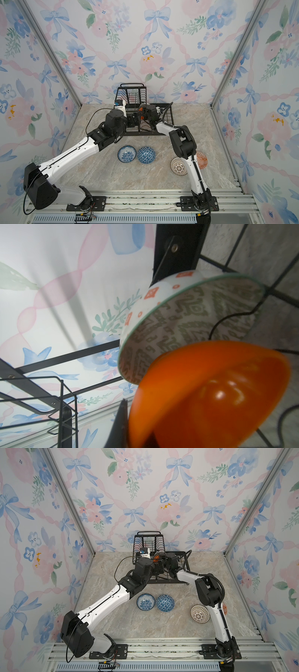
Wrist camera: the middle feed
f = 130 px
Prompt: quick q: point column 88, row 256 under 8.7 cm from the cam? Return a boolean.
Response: false

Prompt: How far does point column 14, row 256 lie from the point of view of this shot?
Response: 13.2 cm.

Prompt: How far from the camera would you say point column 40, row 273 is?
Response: That's 15.4 cm.

